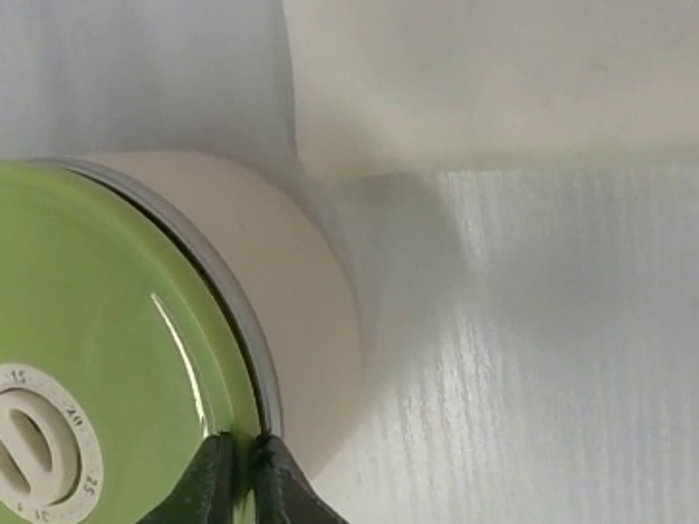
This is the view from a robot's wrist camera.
How far away from the fingertips is the lime-green lid seen at 8,265? No need to be exact.
The gap is 6 cm.
